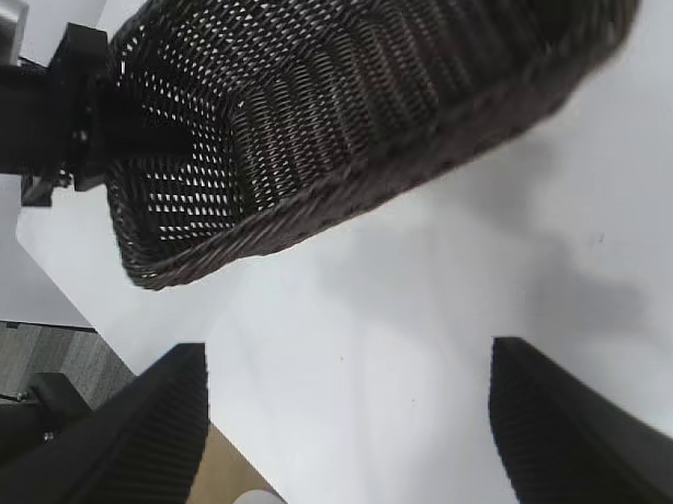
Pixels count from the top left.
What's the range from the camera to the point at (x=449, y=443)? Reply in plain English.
33 centimeters.
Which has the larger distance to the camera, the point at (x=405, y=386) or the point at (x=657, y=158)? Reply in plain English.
The farther one is the point at (x=405, y=386).
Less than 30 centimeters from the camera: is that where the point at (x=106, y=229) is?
No.
